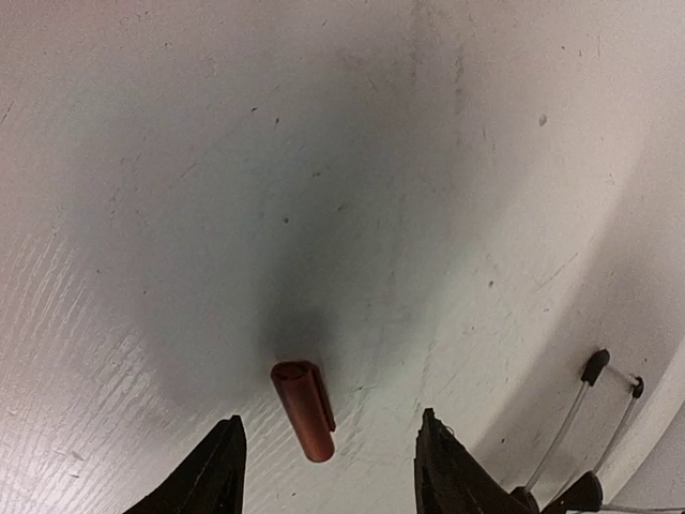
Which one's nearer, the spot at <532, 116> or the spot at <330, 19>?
the spot at <330, 19>
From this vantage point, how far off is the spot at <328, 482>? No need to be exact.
approx. 5 in
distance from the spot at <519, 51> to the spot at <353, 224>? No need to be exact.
approx. 3 in
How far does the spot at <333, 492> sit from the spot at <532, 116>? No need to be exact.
approx. 7 in
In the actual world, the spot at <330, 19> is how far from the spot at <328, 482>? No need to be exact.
approx. 6 in
